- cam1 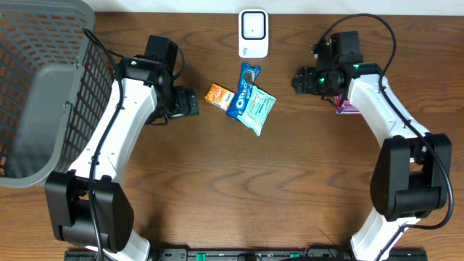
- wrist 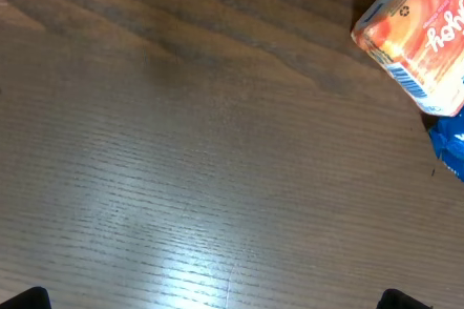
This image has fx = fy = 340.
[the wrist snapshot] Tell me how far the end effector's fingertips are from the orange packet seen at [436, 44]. 7.1 inches.
